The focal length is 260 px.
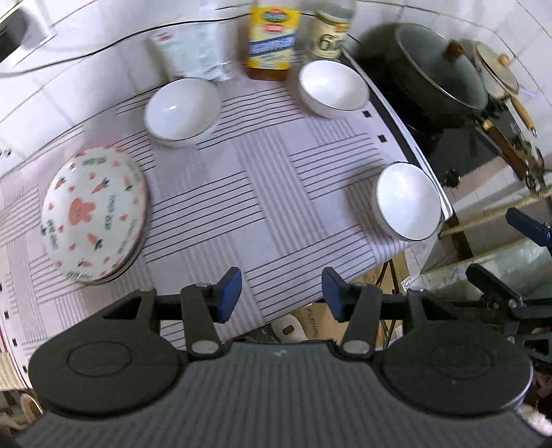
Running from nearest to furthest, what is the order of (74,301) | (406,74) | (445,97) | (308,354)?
(308,354) < (74,301) < (445,97) < (406,74)

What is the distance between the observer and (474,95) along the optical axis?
0.374 meters

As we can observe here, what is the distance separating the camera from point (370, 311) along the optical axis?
78 mm

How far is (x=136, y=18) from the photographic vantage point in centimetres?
25.0

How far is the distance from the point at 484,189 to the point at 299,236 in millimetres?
1073

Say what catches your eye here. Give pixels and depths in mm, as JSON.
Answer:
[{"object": "striped table cloth", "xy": [262, 193], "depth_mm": 371}]

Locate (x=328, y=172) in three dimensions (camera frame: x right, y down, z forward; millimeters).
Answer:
(82, -71, 391)

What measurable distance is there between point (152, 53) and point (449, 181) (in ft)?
2.182

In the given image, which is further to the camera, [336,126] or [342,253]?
[336,126]

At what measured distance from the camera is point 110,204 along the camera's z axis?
319 mm

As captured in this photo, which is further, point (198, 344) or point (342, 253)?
point (342, 253)

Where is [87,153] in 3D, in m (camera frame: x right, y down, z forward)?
(-0.289, -0.100, 0.312)

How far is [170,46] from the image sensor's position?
30.2cm

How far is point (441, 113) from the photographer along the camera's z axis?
15.99 inches

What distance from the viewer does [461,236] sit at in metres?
1.161

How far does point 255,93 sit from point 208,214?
0.755ft

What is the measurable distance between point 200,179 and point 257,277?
0.541 ft

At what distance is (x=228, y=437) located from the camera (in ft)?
0.112
